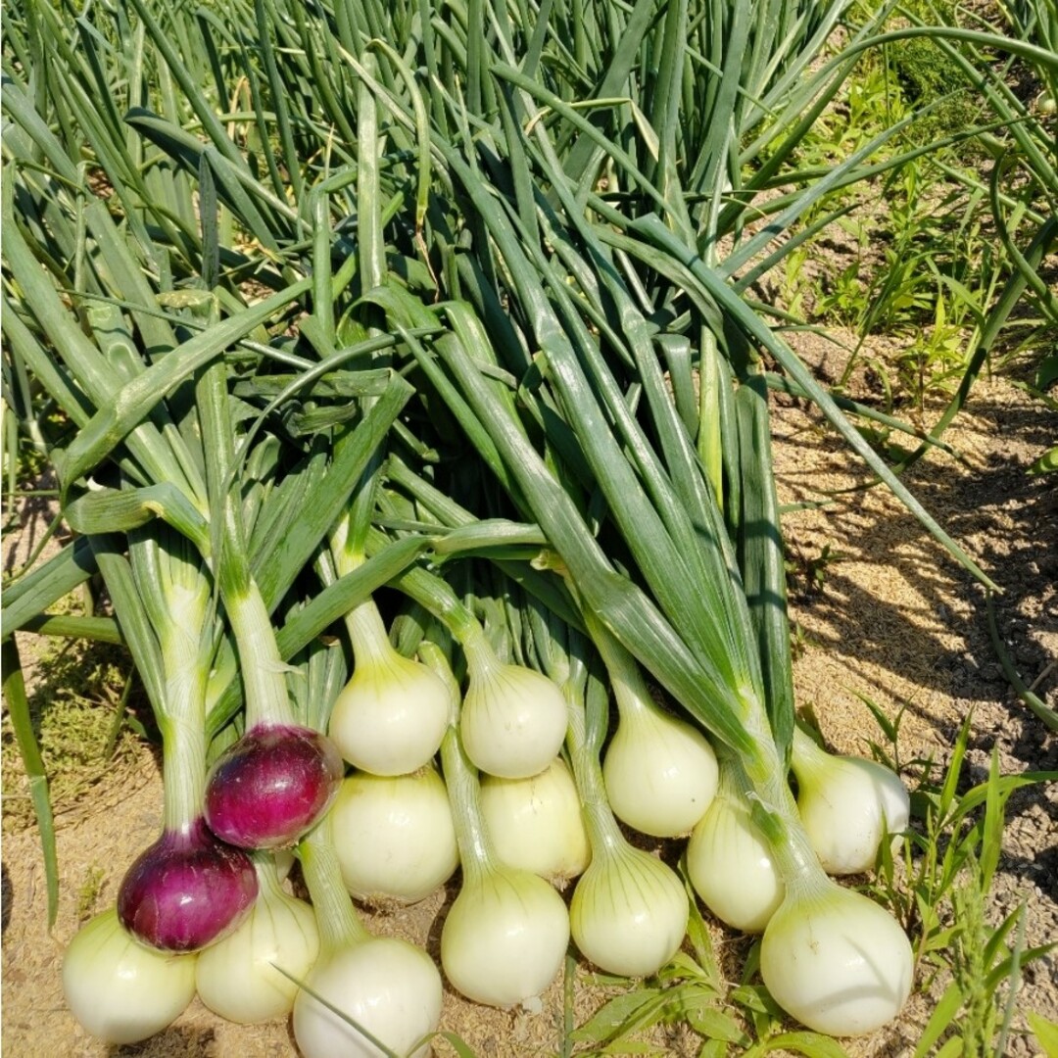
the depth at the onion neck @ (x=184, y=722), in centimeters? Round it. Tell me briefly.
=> Close to 94 centimetres.
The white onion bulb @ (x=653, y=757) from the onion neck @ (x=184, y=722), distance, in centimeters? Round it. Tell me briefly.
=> Roughly 31 centimetres in a straight line.
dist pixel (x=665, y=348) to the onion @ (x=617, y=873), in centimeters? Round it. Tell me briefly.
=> I get 35 centimetres.
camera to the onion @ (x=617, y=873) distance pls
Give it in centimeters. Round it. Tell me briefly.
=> I'd say 94 centimetres.
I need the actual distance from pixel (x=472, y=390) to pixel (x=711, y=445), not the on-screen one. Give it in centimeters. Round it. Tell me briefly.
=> Roughly 17 centimetres.
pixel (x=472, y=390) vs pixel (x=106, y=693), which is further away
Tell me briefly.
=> Pixel (x=106, y=693) is the more distant one.
